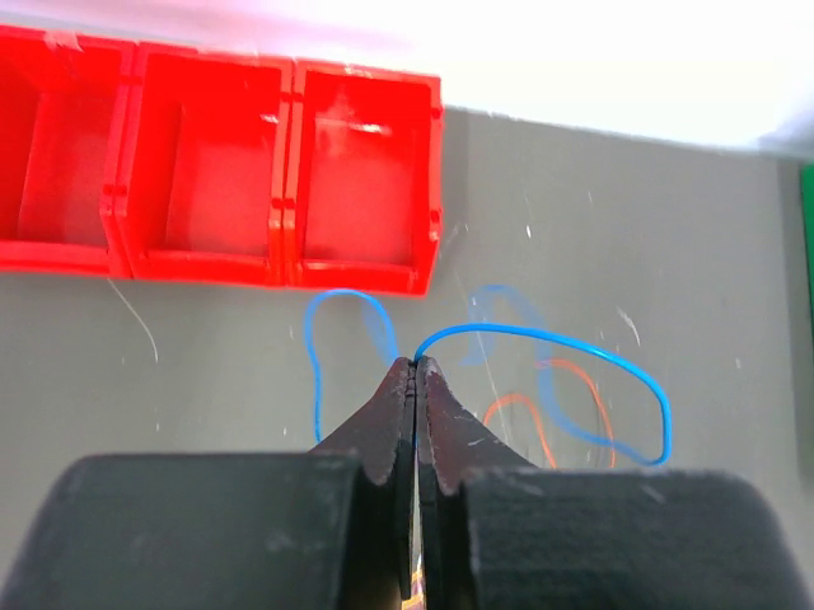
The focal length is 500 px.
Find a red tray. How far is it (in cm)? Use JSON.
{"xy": [64, 94], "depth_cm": 42.4}
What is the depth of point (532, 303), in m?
0.48
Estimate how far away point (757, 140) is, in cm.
53.9
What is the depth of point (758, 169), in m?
0.54
